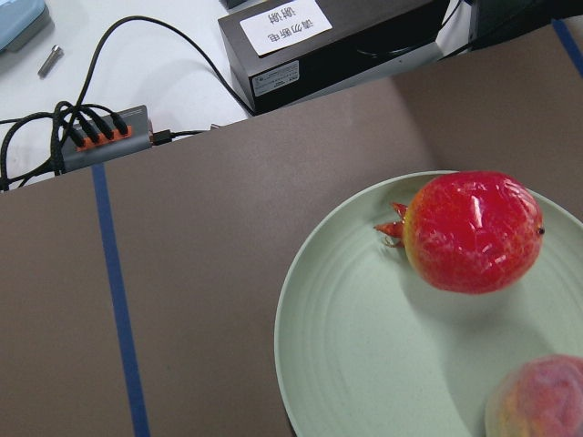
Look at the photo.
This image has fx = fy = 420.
[request] Depth of the surface at (316, 19) from the viewer? (Unit: centimetres)
[reply] Approximately 40.3 cm.
[request] The surface at (519, 356) further away than the surface at (71, 136)?
[reply] no
[request] Which sits further from the lens, the surface at (65, 125) or the surface at (410, 123)?
[reply] It would be the surface at (65, 125).
[request] Give the depth of the surface at (6, 72) relative to the camera. (Unit: centimetres)
[reply] It's roughly 50.6 cm from the lens.
[request] At what distance from the camera does the surface at (46, 390) appear? (Unit: centimetres)
[reply] I'd estimate 30.7 cm.
